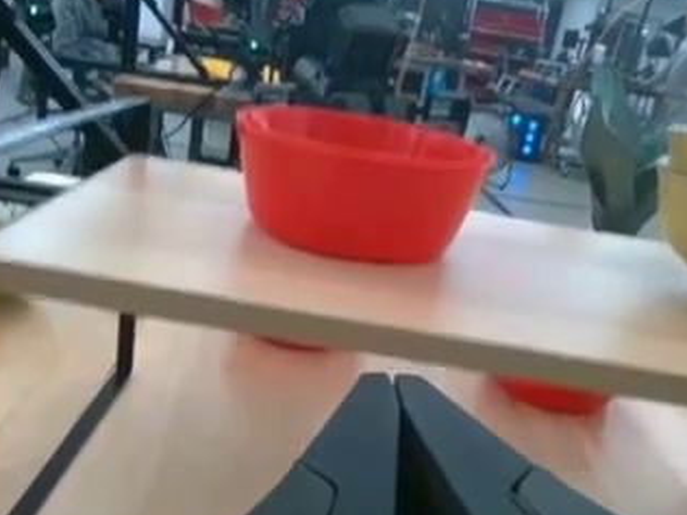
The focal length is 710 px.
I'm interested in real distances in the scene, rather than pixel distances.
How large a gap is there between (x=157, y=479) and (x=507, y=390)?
290 millimetres

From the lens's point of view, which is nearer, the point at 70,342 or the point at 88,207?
the point at 88,207

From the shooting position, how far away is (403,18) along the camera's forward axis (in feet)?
1.971

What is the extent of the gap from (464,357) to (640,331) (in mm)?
83

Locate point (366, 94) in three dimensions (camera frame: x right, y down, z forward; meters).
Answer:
(0.018, -0.133, 0.593)

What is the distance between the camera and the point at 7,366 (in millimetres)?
453

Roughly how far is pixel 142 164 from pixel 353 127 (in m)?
0.127

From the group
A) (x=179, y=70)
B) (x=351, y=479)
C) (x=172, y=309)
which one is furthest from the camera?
(x=179, y=70)

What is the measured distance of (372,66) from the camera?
0.590 meters

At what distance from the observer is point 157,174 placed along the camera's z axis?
39.1 centimetres

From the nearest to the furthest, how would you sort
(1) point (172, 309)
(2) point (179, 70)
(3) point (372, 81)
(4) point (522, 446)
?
(1) point (172, 309) → (4) point (522, 446) → (3) point (372, 81) → (2) point (179, 70)

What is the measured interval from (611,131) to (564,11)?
262.5 centimetres

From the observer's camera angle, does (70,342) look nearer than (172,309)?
No

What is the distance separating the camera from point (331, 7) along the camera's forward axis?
0.616m

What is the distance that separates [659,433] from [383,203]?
1.162 feet

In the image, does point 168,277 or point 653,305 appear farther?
point 653,305

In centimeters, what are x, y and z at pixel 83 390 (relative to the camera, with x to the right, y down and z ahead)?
(-16.7, 8.5, 44.3)

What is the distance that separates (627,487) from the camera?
0.442 m

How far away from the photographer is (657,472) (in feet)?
1.532

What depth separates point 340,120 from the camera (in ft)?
1.256

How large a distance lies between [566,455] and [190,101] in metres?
1.878

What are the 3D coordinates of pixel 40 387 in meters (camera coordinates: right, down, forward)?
(-0.191, 0.082, 0.433)

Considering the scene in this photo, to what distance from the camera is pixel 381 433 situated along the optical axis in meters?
0.081
